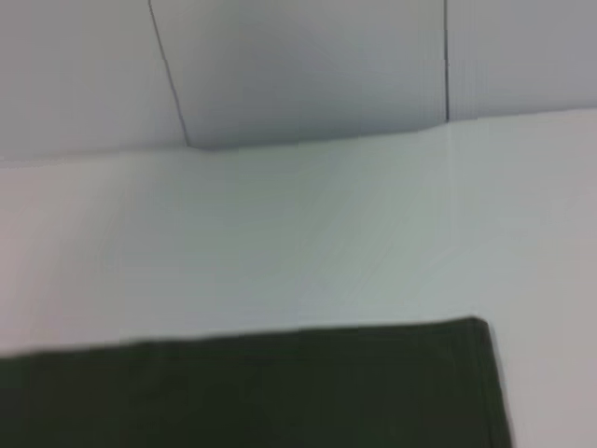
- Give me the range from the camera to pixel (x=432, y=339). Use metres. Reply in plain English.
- The estimated depth of pixel (x=432, y=339) from the camera is 0.452 metres.
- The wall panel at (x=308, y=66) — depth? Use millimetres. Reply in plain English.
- The depth of the wall panel at (x=308, y=66) is 800 millimetres.
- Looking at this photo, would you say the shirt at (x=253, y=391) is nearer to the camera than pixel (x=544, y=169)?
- yes
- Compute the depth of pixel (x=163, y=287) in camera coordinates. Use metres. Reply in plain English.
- Pixel (x=163, y=287) is at a depth of 0.592 metres.
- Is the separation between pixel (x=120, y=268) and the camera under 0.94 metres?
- yes
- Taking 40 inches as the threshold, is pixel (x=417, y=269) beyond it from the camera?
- no
